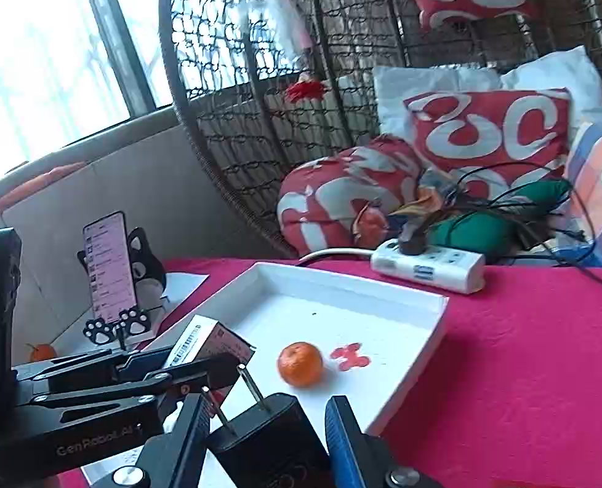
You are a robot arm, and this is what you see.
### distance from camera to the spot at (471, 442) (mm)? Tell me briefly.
223 millimetres.

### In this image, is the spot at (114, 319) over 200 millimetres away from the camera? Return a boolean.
true

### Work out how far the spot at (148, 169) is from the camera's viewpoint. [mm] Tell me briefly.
Its depth is about 721 millimetres.

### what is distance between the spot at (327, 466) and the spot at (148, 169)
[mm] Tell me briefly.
approx 730 millimetres

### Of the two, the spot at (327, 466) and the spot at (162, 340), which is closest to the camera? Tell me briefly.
the spot at (327, 466)

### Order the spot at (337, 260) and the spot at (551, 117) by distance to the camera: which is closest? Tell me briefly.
The spot at (337, 260), by the look of it.

